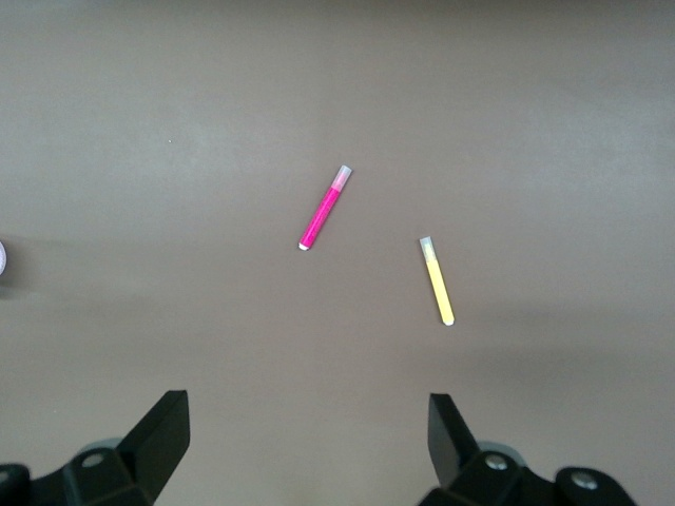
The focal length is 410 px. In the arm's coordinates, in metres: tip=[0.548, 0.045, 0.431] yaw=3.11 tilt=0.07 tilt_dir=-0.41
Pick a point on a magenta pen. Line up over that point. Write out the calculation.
Magenta pen: pixel (331, 195)
Where the gripper would land: (349, 268)
Offset right in the picture ≈ -0.024 m
Offset up in the picture ≈ 0.105 m
Picture right, in the arm's axes = (cos(yaw), sin(yaw)) = (cos(3.11), sin(3.11)) = (-1.000, 0.032)
Picture up, in the arm's axes = (-sin(yaw), cos(yaw)) = (-0.032, -1.000)
Move = offset right × picture right + offset up × picture up = -0.024 × (-1.000, 0.032) + 0.105 × (-0.032, -1.000) = (0.021, -0.106) m
New position = tip + move = (0.548, 0.045) + (0.021, -0.106) = (0.569, -0.061) m
Length of the move = √(0.021² + (-0.106)²) = 0.108 m
Lined up before the move (within 0.02 m)? 0.108 ≥ 0.02, so no
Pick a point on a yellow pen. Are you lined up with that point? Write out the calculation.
Yellow pen: pixel (427, 247)
Where the gripper would land: (349, 268)
Offset right in the picture ≈ 0.111 m
Offset up in the picture ≈ 0.031 m
Picture right, in the arm's axes = (cos(yaw), sin(yaw)) = (cos(3.11), sin(3.11)) = (-1.000, 0.032)
Picture up, in the arm's axes = (-sin(yaw), cos(yaw)) = (-0.032, -1.000)
Move = offset right × picture right + offset up × picture up = 0.111 × (-1.000, 0.032) + 0.031 × (-0.032, -1.000) = (-0.112, -0.027) m
New position = tip + move = (0.548, 0.045) + (-0.112, -0.027) = (0.436, 0.018) m
Length of the move = √((-0.112)² + (-0.027)²) = 0.115 m
Lined up (within 0.02 m)? 0.115 ≥ 0.02, so no
